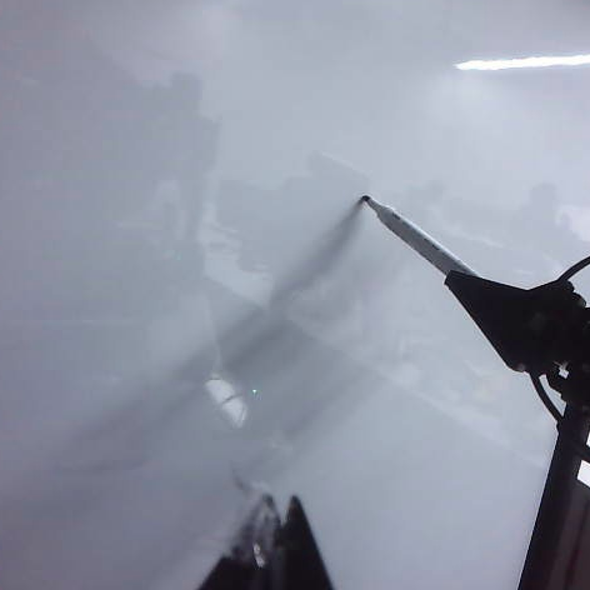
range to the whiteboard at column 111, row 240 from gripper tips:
27.1 centimeters.
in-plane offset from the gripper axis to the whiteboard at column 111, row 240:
12.1 centimeters left and 5.4 centimeters down.
